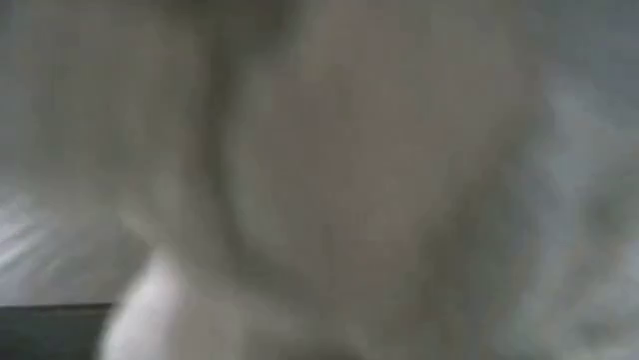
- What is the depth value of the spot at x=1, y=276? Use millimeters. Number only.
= 66
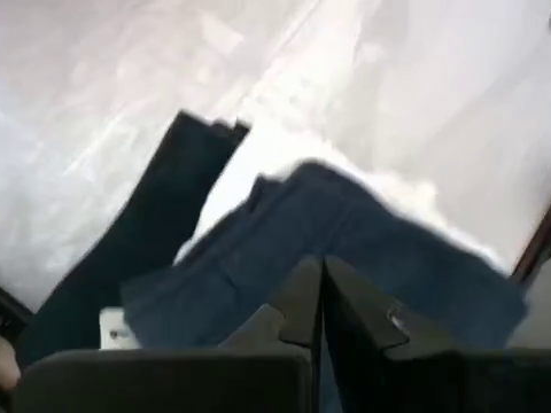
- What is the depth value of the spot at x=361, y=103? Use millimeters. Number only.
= 378
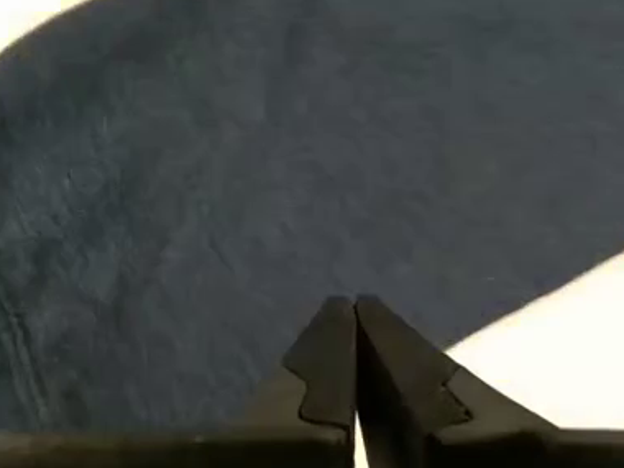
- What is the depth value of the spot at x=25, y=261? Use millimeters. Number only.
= 171
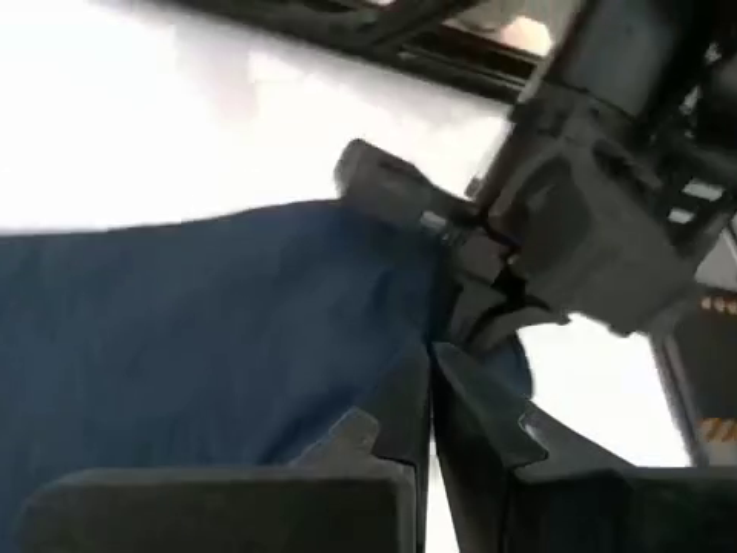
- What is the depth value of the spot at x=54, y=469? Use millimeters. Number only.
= 209
